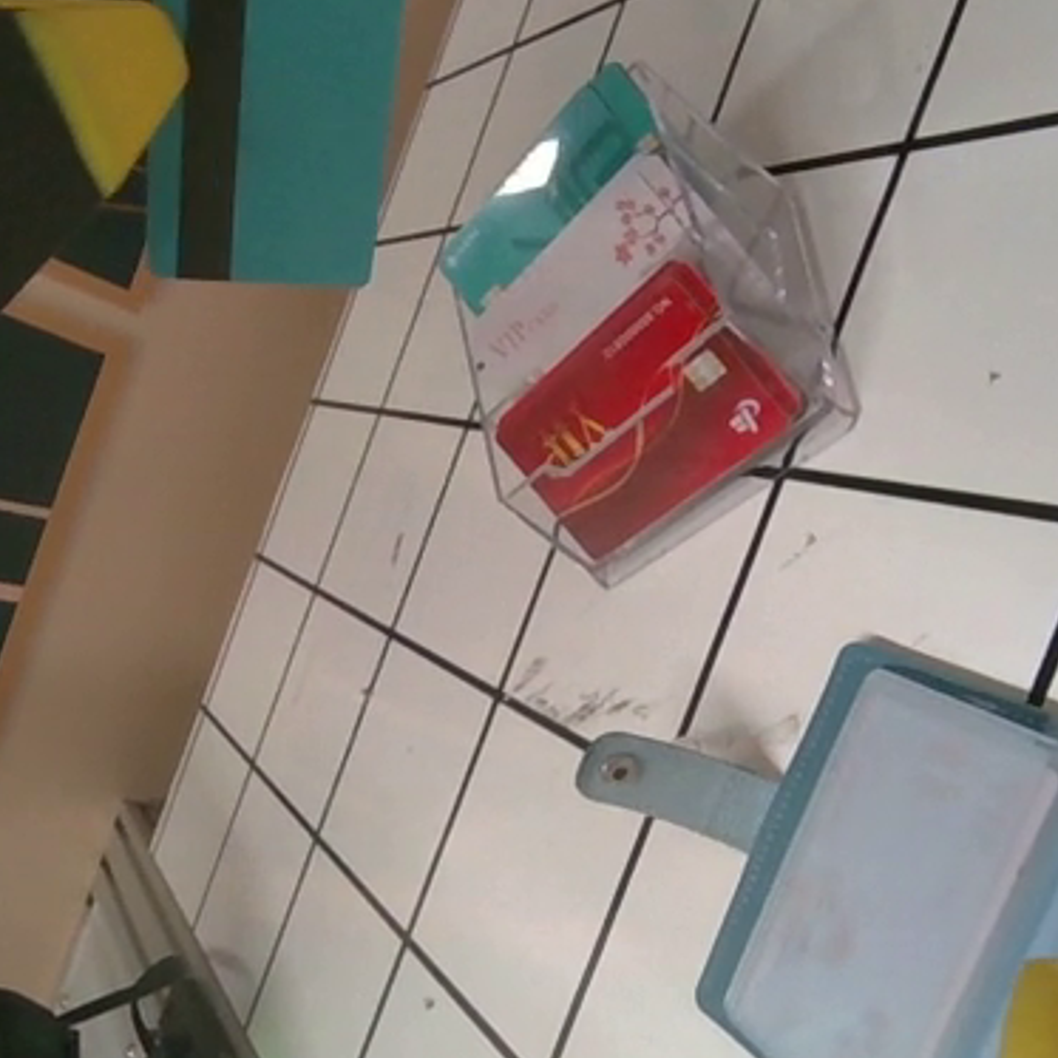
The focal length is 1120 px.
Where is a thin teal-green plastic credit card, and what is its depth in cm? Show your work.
Location: (279, 92)
Endpoints: (182, 101), (392, 105)
Span in pixels = sqrt((392 - 182)**2 + (105 - 101)**2) = 210 px
Physical span ~ 4.5 cm
Depth = focal length * physical span / span in pixels = 1120 * 4.5 / 210 = 24.0 cm
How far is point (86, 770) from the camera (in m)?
0.760
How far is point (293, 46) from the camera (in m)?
0.237
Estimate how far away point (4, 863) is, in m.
0.754
